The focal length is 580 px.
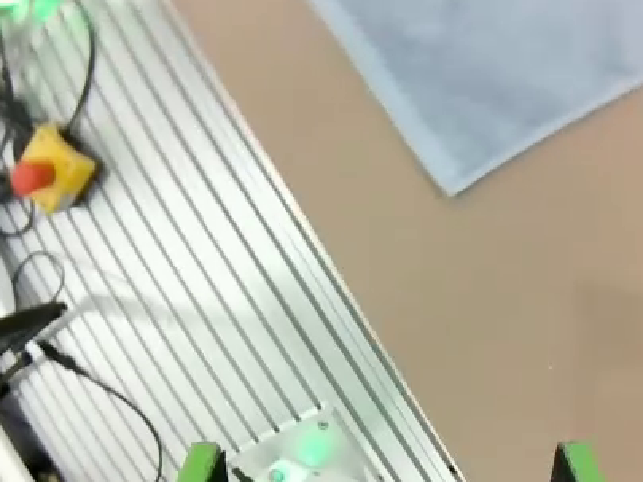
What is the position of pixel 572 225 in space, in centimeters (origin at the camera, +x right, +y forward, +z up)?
(17.8, 38.7, 1.4)

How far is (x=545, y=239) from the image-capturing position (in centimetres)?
39.4

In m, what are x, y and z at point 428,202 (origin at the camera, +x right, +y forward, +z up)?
(0.077, 0.415, 0.028)

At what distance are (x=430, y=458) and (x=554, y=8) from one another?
45.0 centimetres

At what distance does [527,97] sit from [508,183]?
6.4 centimetres

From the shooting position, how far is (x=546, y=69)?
382 millimetres

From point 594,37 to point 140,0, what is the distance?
0.494 m

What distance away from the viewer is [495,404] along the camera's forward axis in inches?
16.27

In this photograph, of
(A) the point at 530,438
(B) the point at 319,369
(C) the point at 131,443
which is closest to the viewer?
(A) the point at 530,438

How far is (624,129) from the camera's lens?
371 millimetres

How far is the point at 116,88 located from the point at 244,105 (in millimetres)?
269

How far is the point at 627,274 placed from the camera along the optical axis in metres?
0.379

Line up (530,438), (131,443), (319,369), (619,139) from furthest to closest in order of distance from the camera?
(131,443)
(319,369)
(530,438)
(619,139)

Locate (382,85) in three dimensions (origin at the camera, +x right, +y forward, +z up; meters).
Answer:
(0.044, 0.416, 0.116)

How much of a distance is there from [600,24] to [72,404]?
725 mm

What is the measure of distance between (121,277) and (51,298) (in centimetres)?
12.2

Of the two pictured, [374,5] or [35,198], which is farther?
[35,198]

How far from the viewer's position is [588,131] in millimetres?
379

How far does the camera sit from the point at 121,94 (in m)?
0.633

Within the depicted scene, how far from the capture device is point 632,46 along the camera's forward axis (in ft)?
1.187

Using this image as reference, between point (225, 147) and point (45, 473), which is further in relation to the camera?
point (45, 473)

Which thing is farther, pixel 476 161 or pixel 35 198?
pixel 35 198

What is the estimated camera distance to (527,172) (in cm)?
39.3
